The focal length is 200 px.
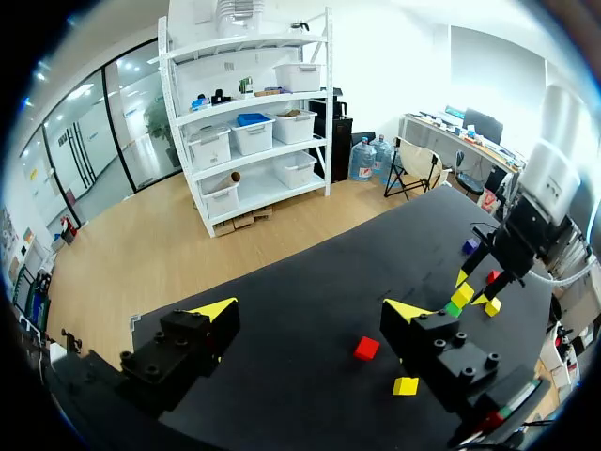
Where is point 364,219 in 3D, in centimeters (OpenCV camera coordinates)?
(46.7, -8.6, 161.5)

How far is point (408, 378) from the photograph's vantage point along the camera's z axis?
0.696 feet

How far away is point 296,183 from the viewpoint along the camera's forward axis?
166.9 centimetres

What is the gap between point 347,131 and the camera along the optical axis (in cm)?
168.7

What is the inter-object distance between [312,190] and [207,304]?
1.504 metres

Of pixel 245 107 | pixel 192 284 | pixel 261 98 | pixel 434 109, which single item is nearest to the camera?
pixel 261 98

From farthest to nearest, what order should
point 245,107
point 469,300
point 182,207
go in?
point 182,207, point 245,107, point 469,300

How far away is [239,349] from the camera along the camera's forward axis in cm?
28.0

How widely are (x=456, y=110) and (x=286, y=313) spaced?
9.959 feet

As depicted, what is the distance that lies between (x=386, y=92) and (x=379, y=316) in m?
2.553

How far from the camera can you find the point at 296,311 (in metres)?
0.339

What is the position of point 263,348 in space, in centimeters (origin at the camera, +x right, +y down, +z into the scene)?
(-7.8, 20.1, 28.6)

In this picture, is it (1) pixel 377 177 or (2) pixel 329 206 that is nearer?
(2) pixel 329 206

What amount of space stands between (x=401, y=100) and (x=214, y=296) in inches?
112.38

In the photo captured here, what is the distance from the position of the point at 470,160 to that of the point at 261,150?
2885mm

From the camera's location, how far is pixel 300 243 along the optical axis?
1438 millimetres

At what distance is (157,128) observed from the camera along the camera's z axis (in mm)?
1791

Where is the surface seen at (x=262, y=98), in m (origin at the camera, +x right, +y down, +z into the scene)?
(-0.304, -0.853, 1.052)

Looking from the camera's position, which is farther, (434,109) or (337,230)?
(434,109)

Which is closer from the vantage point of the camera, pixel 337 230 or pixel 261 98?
pixel 261 98

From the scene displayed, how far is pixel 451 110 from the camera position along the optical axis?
1.808 m

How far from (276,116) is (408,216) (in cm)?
122.5

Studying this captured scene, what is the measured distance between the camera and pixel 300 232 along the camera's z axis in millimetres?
1517
